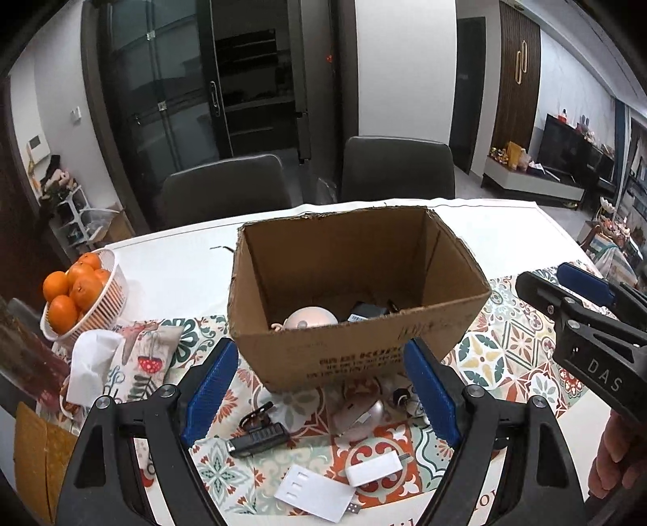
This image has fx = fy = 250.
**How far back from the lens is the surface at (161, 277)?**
about 17.4 in

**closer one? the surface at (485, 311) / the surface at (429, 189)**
the surface at (485, 311)

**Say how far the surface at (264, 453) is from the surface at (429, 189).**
about 31.7 in

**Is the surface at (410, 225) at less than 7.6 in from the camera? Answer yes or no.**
no

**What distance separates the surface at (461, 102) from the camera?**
about 85.8 in

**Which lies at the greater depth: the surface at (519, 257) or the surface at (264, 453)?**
the surface at (519, 257)

